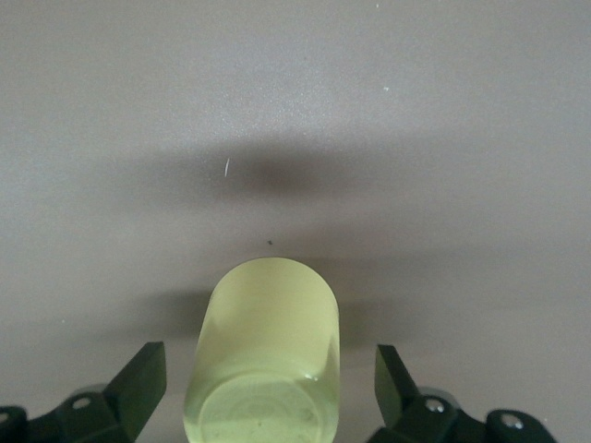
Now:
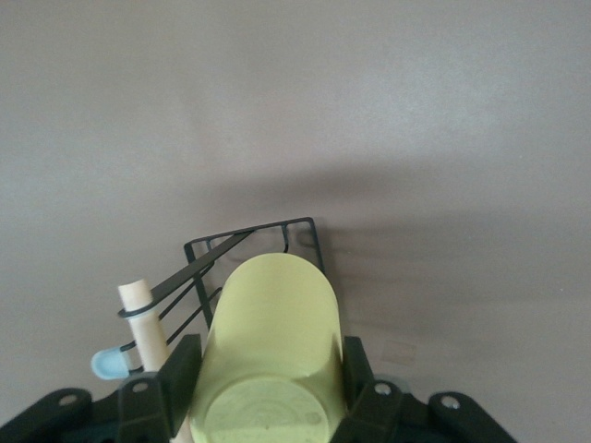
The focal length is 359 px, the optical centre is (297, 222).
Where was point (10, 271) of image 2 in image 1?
out of view
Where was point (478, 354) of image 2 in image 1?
out of view
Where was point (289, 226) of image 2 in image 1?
out of view
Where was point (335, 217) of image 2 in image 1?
out of view
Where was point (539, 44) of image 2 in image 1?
[48, 182]
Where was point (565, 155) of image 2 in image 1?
[115, 324]
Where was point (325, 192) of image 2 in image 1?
out of view
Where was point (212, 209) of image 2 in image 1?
out of view
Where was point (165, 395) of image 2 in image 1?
on the gripper
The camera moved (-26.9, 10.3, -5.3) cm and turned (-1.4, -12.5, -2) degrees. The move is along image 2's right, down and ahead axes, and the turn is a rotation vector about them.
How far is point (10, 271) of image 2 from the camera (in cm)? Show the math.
Match in image 1: out of view, so can't triangulate
Depth by eye ≈ 41.3 cm
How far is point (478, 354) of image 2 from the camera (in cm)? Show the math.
Match in image 1: out of view, so can't triangulate
Depth by eye ≈ 32.3 cm
